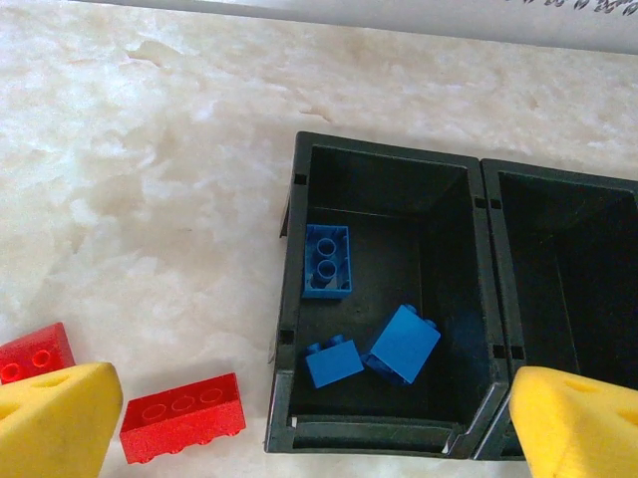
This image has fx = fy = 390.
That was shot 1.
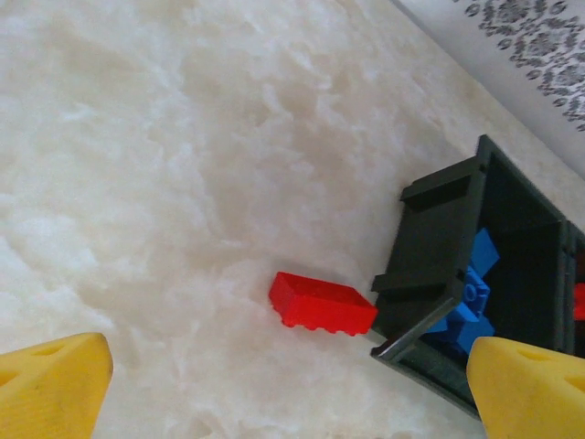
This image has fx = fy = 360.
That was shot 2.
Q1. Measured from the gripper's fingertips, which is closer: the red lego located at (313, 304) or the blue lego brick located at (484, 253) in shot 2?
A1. The red lego.

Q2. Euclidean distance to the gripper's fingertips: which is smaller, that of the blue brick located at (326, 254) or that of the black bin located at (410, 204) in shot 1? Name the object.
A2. The blue brick.

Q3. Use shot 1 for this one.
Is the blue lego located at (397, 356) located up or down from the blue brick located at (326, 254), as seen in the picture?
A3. Down.

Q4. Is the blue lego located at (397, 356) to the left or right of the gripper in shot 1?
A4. Right.

